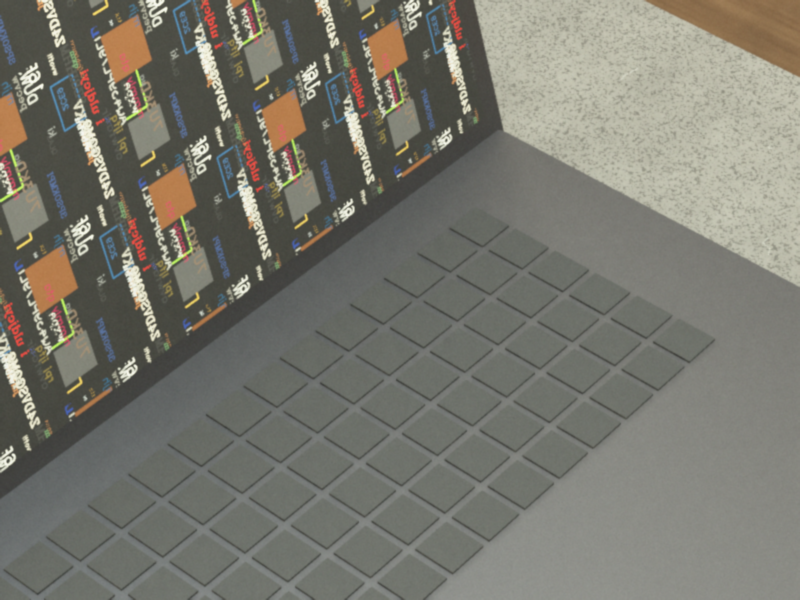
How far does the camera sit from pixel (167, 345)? 86.2 cm
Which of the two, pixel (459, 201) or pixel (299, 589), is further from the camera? pixel (459, 201)
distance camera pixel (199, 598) 78.9 cm
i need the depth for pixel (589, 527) 81.5 cm
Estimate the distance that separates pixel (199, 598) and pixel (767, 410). 21.3 cm
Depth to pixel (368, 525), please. 81.4 cm
